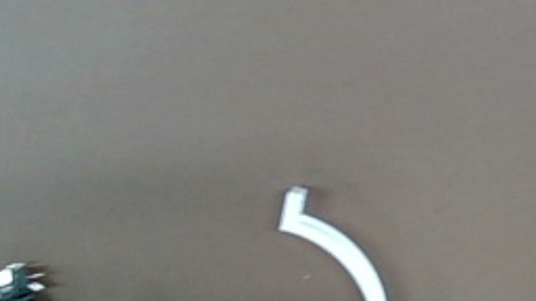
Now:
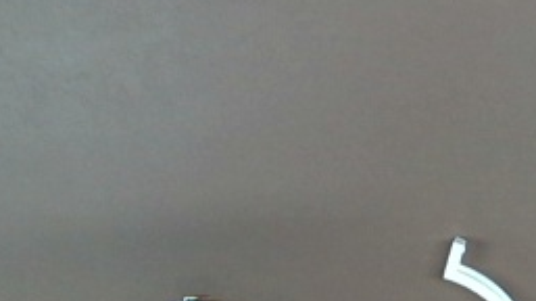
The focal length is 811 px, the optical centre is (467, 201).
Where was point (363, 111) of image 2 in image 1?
[186, 58]
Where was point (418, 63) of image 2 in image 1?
[240, 5]
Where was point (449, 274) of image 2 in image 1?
[287, 226]
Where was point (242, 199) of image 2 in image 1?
[63, 157]
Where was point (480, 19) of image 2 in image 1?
out of view
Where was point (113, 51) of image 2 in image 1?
out of view
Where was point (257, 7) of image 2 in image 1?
out of view
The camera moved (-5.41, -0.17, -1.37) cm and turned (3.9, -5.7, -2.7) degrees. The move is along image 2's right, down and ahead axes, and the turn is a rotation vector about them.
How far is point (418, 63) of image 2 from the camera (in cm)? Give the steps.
Same point in image 1: (240, 5)
Lens distortion: small
Without the rotation = (240, 5) rotated by (-3.9, 5.7, 2.7) degrees = (335, 58)
Disparity in x = 335 - 418 = -83 px
Pixels from centre = 335 - 467 = -132 px
Depth = (focal length * move right - pixels from centre * move ahead) / disparity = (811 * (-5.41) - (-132) * (-1.37)) / (-83) = (-4387.51 - 180.84) / (-83) = -4568.35 / (-83) = 55.0 cm
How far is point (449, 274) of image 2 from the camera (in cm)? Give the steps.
Same point in image 1: (287, 226)
Lens distortion: small
Without the rotation = (287, 226) rotated by (-3.9, 5.7, 2.7) degrees = (367, 274)
Disparity in x = 367 - 449 = -82 px
Pixels from centre = 367 - 467 = -100 px
Depth = (focal length * move right - pixels from centre * move ahead) / disparity = (811 * (-5.41) - (-100) * (-1.37)) / (-82) = (-4387.51 - 137) / (-82) = -4524.51 / (-82) = 55.2 cm
